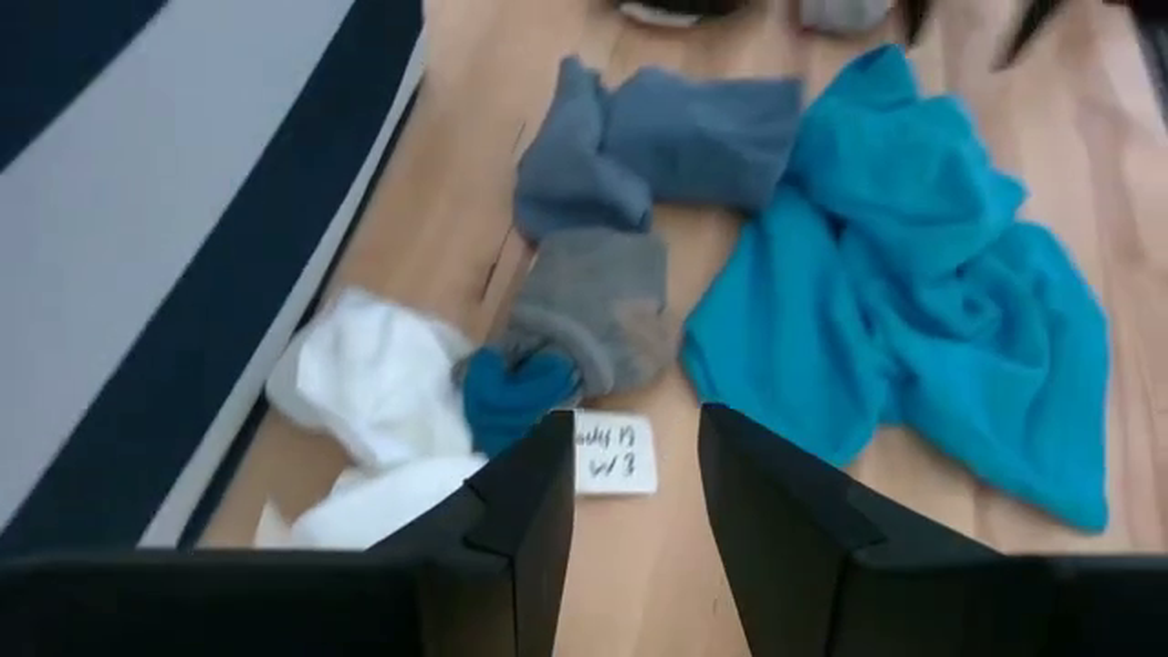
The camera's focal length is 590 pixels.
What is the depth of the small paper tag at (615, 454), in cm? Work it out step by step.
True span: about 3.7 cm
Endpoints: (615, 413), (615, 495)
Apparent span = 495 - 413 = 82 px
Distance = focal length * true span / apparent span = 590 * 3.7 / 82 = 26.6 cm
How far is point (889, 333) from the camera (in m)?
0.282
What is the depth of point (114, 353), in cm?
17.6
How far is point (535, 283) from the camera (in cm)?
27.5
